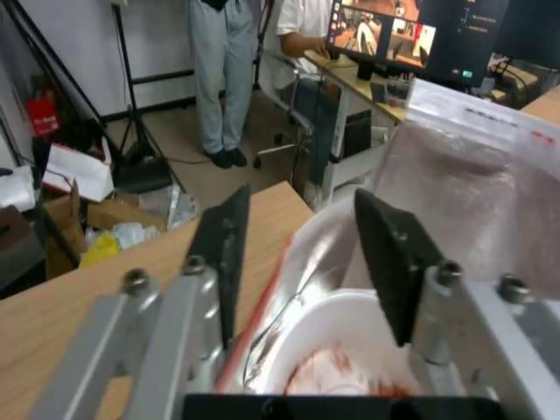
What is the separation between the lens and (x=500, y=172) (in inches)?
11.84

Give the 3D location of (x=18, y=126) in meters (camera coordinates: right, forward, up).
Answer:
(-1.405, 1.501, 0.337)

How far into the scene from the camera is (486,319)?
0.200 ft

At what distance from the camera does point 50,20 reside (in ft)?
6.414

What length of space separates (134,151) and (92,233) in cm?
59.9

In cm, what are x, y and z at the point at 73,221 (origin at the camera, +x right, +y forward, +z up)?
(-99.5, 134.6, -4.2)

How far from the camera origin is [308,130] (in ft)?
5.772

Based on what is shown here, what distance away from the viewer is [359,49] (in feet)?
3.852

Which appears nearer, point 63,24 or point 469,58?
point 469,58

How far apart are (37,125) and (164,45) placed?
104.2cm

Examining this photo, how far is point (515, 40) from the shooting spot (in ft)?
3.600

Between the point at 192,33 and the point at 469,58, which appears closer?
the point at 469,58

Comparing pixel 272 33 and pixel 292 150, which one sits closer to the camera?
pixel 272 33

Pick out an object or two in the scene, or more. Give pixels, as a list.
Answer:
- white bowl (326, 343)

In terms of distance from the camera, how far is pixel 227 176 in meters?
2.139

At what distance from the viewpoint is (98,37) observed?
2.141 m

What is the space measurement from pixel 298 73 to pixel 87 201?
4.253 feet

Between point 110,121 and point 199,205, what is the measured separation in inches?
48.18
